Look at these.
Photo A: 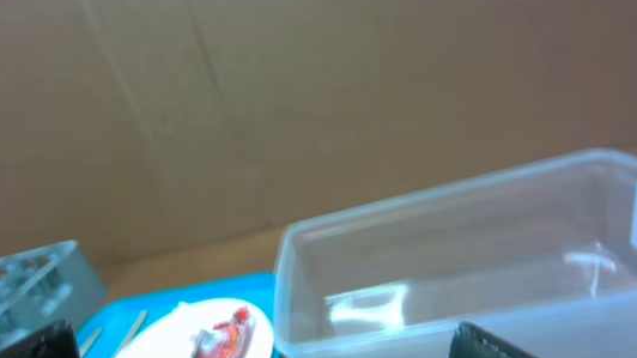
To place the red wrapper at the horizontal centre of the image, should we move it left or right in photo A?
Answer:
right
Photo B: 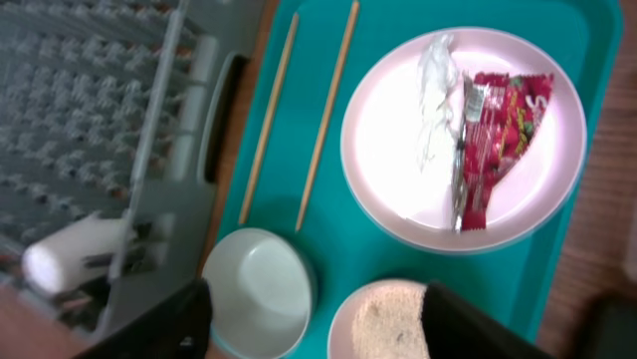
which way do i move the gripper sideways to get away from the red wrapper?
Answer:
left
